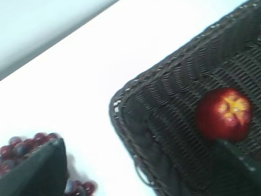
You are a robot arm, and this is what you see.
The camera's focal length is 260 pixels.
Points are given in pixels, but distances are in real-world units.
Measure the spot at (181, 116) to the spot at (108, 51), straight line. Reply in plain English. The spot at (181, 116) and the spot at (108, 51) are 141mm apart.
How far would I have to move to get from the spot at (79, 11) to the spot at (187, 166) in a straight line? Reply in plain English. Measured in 3D, the distance from the spot at (79, 11) to the spot at (187, 166) is 288mm.
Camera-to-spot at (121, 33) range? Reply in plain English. Looking through the camera, the spot at (121, 33) is about 393mm away.
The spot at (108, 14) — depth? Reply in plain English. The distance from the camera to the spot at (108, 14) is 401mm.
